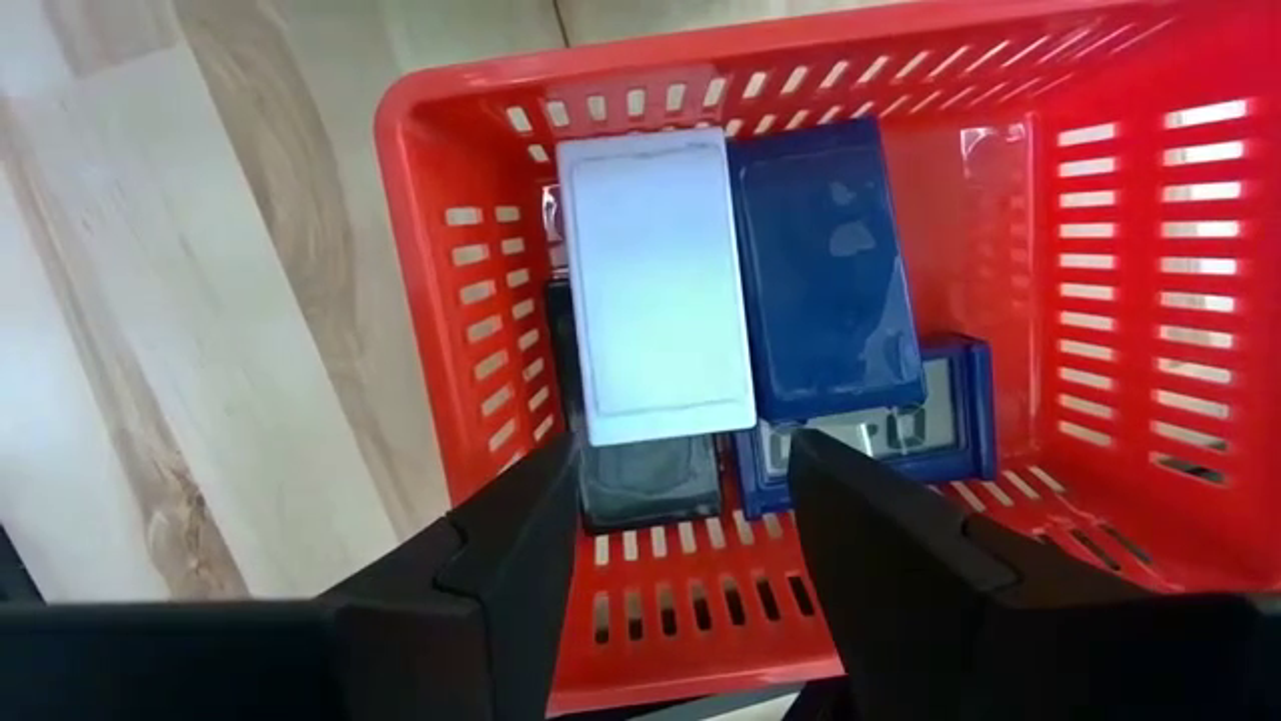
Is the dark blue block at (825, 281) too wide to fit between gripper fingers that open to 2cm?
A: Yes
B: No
A
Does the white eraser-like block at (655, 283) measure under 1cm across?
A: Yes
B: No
B
